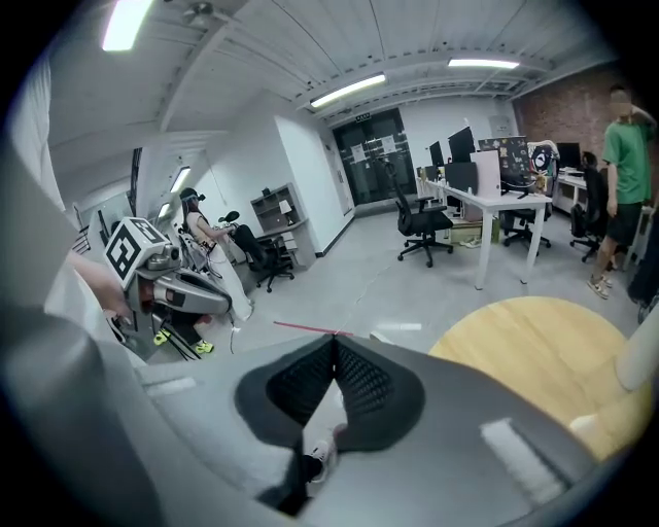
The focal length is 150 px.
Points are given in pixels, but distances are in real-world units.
est. distance the spot at x=264, y=130 to the spot at x=321, y=148	140cm
the spot at x=361, y=185 depth	407cm
nearest pick (the spot at x=321, y=148, the spot at x=457, y=204)	the spot at x=457, y=204
